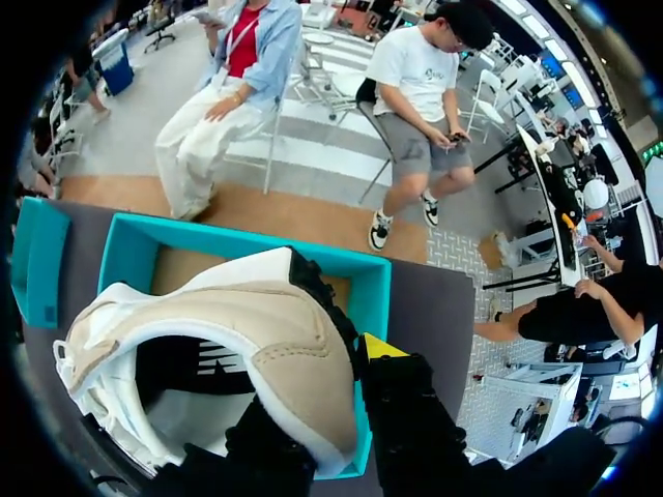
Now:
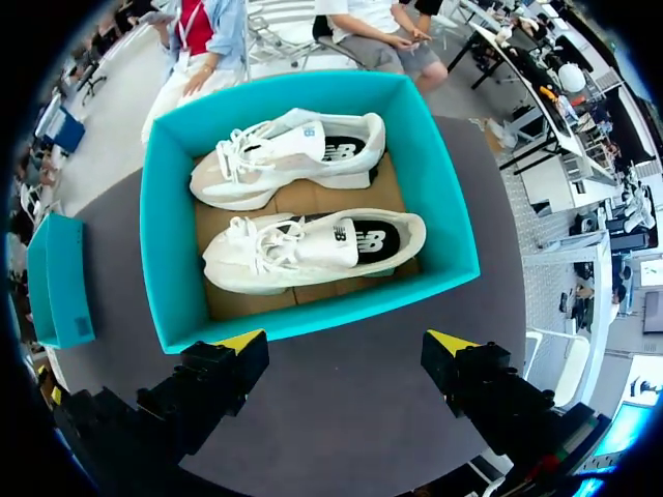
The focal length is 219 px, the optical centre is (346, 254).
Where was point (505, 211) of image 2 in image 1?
[457, 380]
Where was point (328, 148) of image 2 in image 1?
hidden
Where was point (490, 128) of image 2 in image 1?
[497, 244]
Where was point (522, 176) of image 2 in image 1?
[513, 294]
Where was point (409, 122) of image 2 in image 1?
[368, 315]
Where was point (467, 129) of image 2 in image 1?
[456, 286]
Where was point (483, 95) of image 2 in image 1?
[504, 201]
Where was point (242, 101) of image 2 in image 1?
[194, 236]
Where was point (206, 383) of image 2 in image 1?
on the gripper
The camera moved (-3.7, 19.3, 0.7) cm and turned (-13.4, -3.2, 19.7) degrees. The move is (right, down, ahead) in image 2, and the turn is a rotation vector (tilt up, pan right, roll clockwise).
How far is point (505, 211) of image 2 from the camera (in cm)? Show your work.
In image 1: (457, 380)
Lens distortion: too large to triangulate
Depth by eye ≈ 42.0 cm
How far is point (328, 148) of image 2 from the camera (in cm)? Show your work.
In image 1: hidden, so can't triangulate
Depth by eye ≈ 29.5 cm
